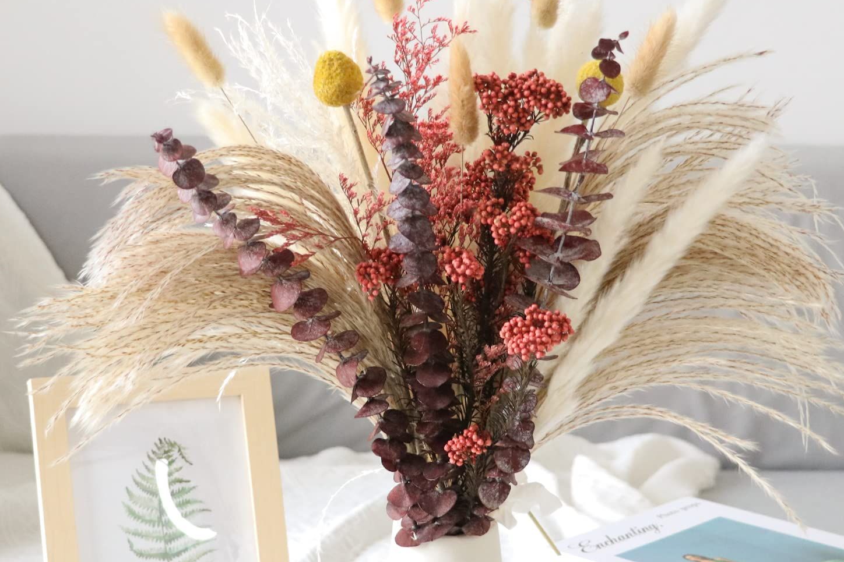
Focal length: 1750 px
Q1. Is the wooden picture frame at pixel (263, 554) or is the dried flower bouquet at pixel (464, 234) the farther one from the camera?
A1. When the wooden picture frame at pixel (263, 554) and the dried flower bouquet at pixel (464, 234) are compared by camera distance, the farther is the wooden picture frame.

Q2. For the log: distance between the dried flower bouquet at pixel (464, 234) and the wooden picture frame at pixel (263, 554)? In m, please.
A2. Measured in 3D, the distance from the dried flower bouquet at pixel (464, 234) to the wooden picture frame at pixel (263, 554) is 0.352 m.

